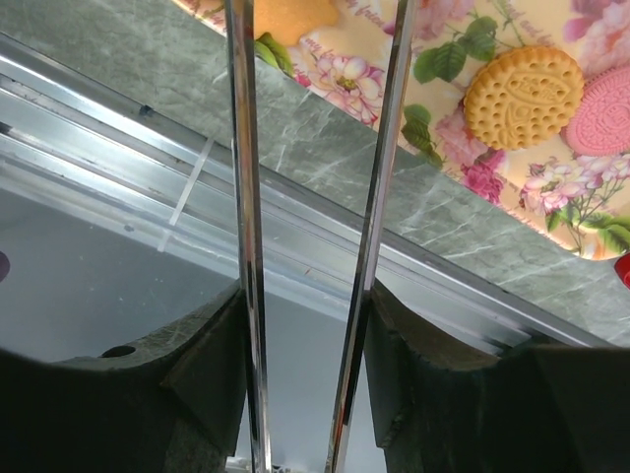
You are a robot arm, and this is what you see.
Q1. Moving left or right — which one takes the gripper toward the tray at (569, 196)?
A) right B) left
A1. A

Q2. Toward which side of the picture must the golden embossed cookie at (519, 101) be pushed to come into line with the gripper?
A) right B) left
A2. B

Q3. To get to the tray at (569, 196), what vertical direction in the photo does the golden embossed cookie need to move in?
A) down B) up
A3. A

